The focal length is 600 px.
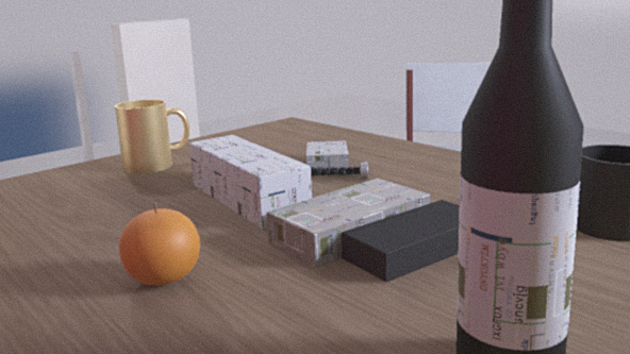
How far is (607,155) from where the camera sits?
27.98 inches

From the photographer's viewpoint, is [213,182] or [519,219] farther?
[213,182]

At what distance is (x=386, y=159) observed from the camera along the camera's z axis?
39.16 inches

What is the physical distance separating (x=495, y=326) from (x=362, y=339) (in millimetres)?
125

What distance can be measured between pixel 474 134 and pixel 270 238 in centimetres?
34.8

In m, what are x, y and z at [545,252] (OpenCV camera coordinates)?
(0.146, 0.048, 0.387)

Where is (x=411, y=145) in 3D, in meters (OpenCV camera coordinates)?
(0.173, -0.058, 1.079)

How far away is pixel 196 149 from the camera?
865 millimetres

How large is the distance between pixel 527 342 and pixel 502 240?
74 mm

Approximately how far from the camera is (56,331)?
52.5 centimetres

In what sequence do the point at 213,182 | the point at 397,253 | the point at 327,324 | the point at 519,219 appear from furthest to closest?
1. the point at 213,182
2. the point at 397,253
3. the point at 327,324
4. the point at 519,219

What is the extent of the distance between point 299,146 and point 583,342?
692mm

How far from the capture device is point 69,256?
67.3 cm

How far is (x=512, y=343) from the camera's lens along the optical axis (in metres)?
0.408

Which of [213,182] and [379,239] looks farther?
[213,182]

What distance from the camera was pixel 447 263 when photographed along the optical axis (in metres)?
0.624

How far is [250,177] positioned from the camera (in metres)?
0.727

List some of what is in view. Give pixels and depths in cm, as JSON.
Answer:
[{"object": "box", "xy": [334, 216], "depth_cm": 65.6}, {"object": "bolt", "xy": [342, 170], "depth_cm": 89.9}]
